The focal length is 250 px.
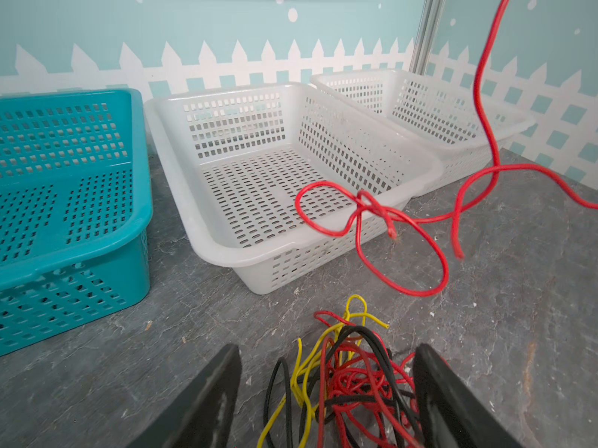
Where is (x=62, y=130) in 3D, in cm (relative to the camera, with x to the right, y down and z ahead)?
(-34.4, -12.9, 40.5)

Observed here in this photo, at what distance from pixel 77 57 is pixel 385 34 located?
0.622m

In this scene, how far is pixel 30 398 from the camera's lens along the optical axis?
8.63 inches

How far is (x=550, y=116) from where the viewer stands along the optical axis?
1.535 ft

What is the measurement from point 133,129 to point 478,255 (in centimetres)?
44.7

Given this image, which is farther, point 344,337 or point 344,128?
point 344,128

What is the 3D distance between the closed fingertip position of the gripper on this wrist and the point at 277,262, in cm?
12.7

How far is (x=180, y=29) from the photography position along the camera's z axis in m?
0.438

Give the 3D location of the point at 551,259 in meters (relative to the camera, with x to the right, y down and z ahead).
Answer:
(0.334, 0.044, 0.298)

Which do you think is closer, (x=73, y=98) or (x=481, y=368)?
(x=481, y=368)

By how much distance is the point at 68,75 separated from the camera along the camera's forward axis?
0.415 m

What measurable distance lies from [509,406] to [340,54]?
0.654m

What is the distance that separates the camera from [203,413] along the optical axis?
0.252 ft

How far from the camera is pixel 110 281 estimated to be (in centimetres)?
22.4

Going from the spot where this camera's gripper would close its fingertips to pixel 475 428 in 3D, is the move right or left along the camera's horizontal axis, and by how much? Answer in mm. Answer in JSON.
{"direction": "right", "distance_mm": 29}

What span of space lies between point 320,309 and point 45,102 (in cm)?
46.1

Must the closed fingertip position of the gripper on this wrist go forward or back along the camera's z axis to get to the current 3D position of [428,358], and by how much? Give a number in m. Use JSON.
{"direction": "back", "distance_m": 0.018}

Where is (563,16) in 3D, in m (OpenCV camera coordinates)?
(0.501, -0.367, 0.410)

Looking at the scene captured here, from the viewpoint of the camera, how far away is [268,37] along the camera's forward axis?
499 millimetres

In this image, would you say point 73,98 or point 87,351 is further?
point 73,98

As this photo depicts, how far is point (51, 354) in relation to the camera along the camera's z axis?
242 millimetres

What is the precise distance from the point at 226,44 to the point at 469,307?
556 mm

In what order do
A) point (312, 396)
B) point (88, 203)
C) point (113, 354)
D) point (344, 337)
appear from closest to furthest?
point (344, 337), point (312, 396), point (113, 354), point (88, 203)

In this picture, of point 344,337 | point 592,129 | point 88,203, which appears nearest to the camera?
point 344,337

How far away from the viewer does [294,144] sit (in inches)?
19.63

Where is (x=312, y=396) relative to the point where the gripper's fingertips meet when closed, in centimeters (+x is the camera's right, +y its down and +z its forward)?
(0.3, 8.2, 11.1)

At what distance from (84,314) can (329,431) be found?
0.226 meters
